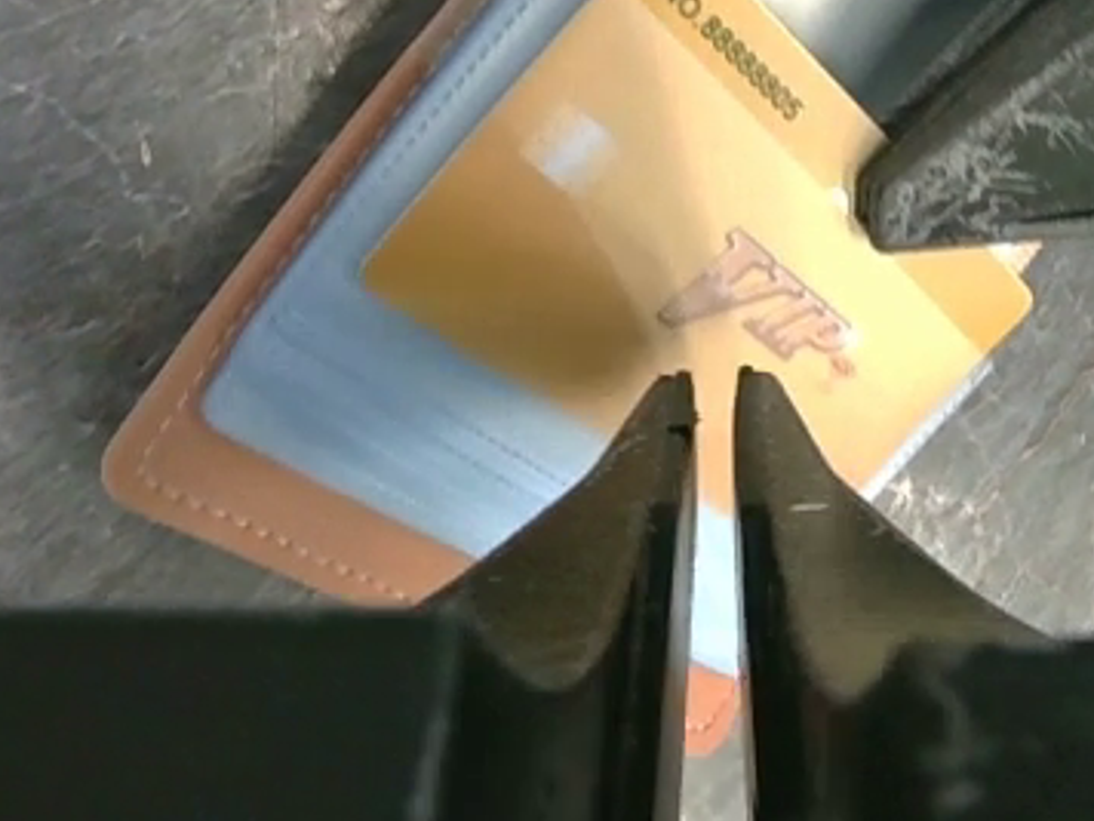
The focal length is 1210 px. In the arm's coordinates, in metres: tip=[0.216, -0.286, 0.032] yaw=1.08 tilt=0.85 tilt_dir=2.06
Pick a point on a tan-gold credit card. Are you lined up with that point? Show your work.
Tan-gold credit card: at (649, 219)
Going straight down, the gripper lands at: (622, 367)
Offset right in the image ≈ -0.004 m
Offset up in the image ≈ 0.024 m
Image right, in the arm's axes = (cos(yaw), sin(yaw)) = (cos(1.08), sin(1.08)) = (0.471, 0.882)
Image up, in the arm's axes = (-sin(yaw), cos(yaw)) = (-0.882, 0.471)
Move = offset right × image right + offset up × image up = -0.004 × (0.471, 0.882) + 0.024 × (-0.882, 0.471) = (-0.023, 0.008) m
Target = tip + move = (0.216, -0.286) + (-0.023, 0.008) = (0.193, -0.278) m
Length of the move = √((-0.023)² + 0.008²) = 0.024 m
Lined up (within 0.02 m)? 0.024 ≥ 0.02, so no
